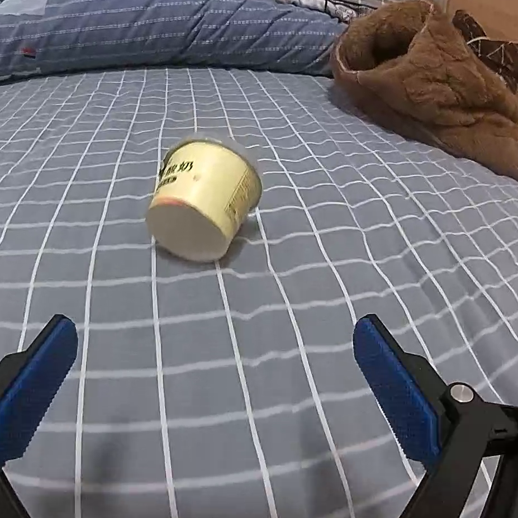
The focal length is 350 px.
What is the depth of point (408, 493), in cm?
13.1
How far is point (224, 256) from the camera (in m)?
0.27
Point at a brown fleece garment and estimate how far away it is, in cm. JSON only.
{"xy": [439, 85], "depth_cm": 43.1}
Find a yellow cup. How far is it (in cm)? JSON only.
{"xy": [207, 205], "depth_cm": 23.2}
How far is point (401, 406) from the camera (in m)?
0.07
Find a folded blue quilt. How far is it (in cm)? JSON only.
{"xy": [76, 23], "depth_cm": 63.7}
